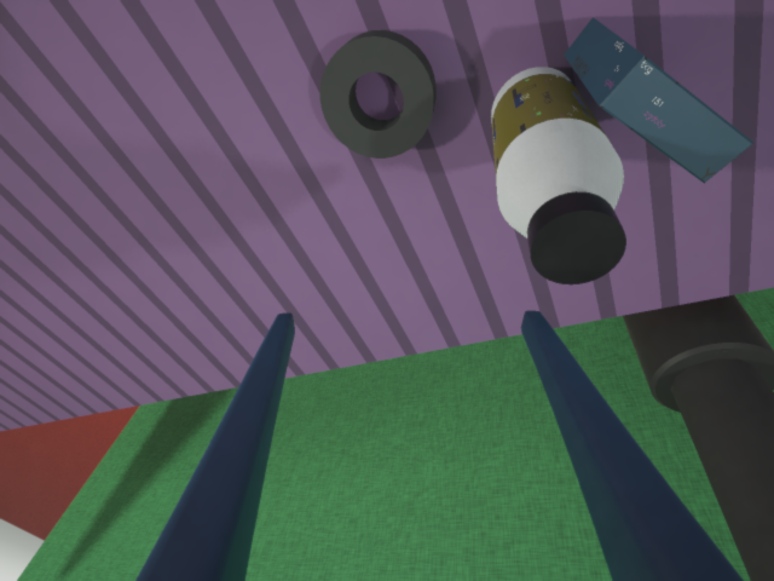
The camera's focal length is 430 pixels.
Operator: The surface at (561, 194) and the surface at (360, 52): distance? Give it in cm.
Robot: 14.6 cm.
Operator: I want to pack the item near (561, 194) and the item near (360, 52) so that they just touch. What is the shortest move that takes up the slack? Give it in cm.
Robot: 3.4 cm.
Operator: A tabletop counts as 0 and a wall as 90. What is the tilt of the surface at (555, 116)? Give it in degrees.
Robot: 90°.
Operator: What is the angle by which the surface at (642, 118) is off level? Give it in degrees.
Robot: 0°.
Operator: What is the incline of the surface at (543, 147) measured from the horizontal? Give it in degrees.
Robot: 68°.
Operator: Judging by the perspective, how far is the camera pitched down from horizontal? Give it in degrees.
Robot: 49°.
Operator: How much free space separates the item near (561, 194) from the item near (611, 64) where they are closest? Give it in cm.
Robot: 0.7 cm.
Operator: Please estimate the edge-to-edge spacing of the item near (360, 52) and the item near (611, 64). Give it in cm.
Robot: 7.0 cm.
